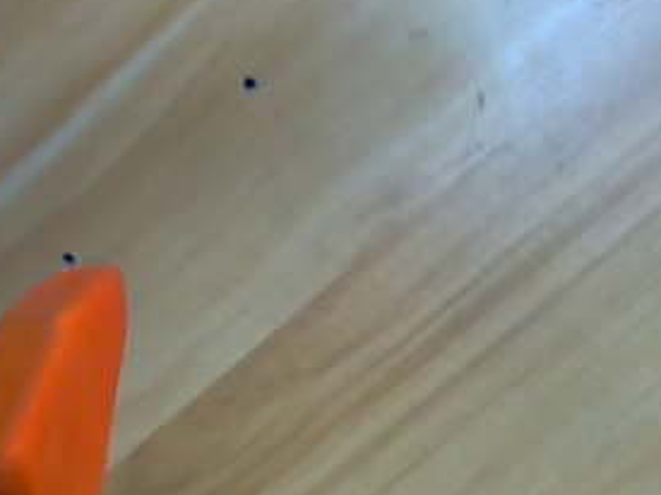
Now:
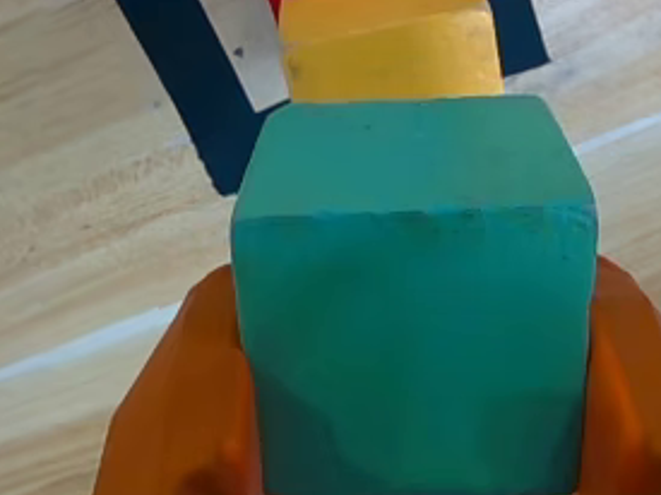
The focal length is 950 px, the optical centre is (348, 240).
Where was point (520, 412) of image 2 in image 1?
out of view
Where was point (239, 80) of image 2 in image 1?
out of view
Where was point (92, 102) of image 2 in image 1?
out of view
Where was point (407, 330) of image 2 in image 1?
out of view
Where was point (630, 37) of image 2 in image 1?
out of view
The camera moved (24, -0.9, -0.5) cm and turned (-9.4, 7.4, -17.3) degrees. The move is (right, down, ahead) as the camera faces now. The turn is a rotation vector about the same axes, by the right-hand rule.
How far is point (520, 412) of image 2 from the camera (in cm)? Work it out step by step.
Match in image 1: out of view, so can't triangulate
Depth by eye ≈ 12.1 cm
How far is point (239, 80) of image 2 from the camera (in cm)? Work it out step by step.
Match in image 1: out of view, so can't triangulate
Depth by eye ≈ 26.2 cm
